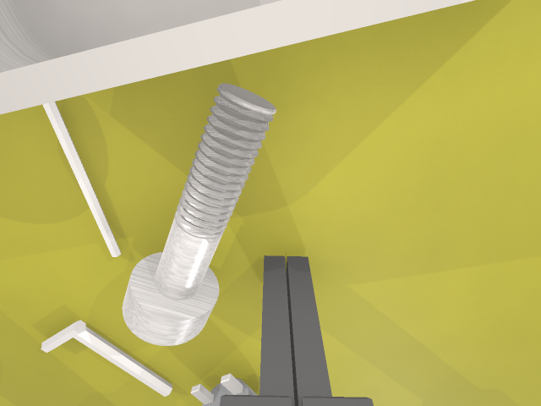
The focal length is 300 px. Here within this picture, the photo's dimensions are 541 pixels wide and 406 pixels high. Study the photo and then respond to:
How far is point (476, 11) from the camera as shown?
98 millimetres

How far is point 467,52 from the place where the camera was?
0.340 feet

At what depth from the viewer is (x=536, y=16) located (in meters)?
0.099

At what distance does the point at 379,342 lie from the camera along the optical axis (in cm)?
17.9

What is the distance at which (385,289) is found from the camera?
0.517ft

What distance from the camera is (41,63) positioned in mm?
50

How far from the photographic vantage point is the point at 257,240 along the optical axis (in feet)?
0.468

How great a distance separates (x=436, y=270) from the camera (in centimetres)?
15.1

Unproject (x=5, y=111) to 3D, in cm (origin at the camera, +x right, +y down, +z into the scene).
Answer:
(-4.7, -1.6, 5.4)

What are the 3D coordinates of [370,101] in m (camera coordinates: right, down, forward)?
(0.037, -0.038, 0.112)

